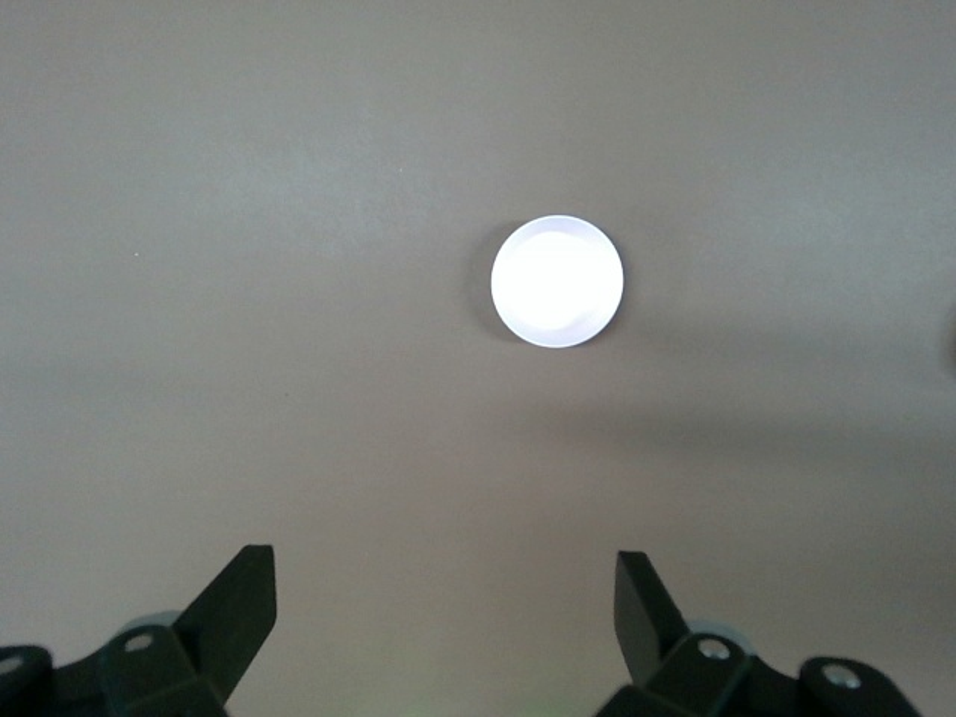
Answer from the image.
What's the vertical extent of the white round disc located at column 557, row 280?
It stands 2.7 cm high.
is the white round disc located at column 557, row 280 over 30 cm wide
No.
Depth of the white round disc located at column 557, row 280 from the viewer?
Roughly 56.2 cm.
